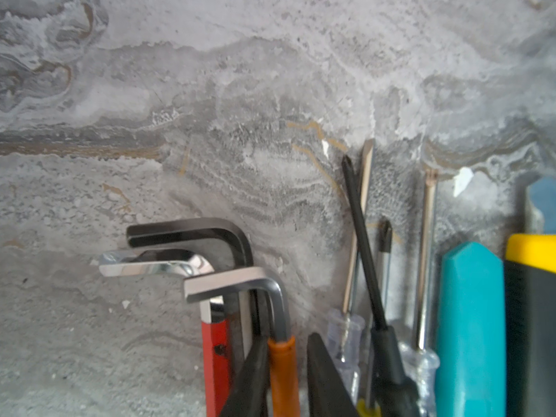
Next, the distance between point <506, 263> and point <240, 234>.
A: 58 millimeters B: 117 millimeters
B
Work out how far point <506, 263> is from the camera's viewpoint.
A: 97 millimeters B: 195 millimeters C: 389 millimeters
A
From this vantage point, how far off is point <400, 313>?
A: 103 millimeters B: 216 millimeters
A
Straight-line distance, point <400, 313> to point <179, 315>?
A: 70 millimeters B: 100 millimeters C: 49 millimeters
B
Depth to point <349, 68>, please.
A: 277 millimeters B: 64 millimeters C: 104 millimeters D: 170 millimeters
C
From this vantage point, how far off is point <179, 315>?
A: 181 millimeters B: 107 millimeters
B
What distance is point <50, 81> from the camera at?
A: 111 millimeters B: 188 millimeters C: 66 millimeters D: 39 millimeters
A
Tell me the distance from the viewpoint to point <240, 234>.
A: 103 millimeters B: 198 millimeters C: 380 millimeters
A
